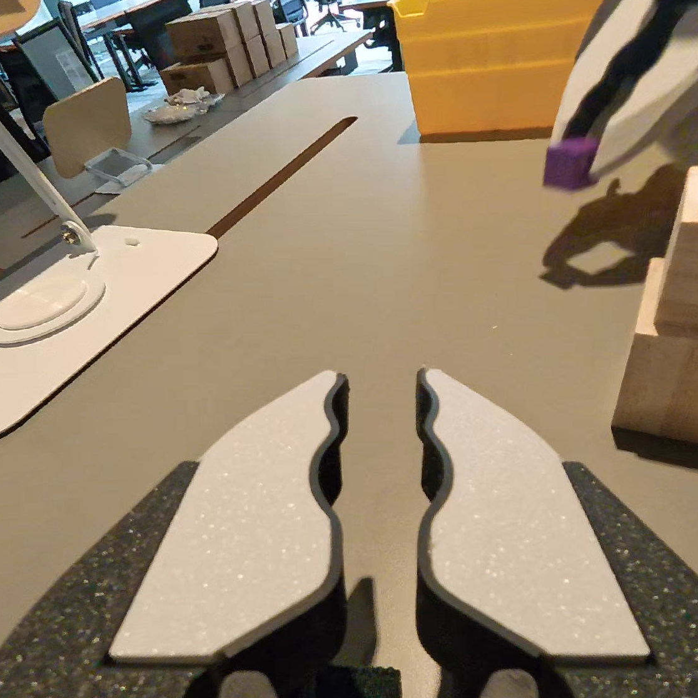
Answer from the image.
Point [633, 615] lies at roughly 2.4 in from the camera.
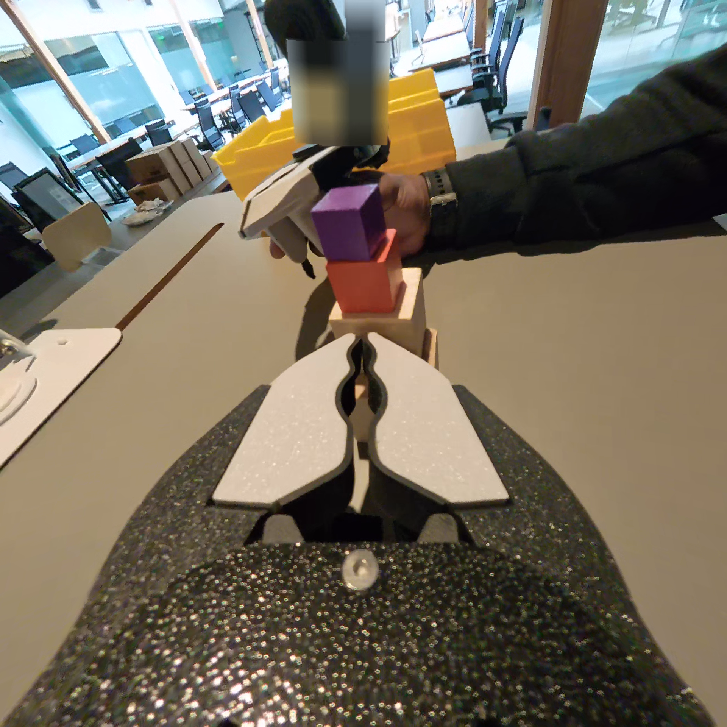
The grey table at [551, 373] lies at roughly 7.8 in from the camera.
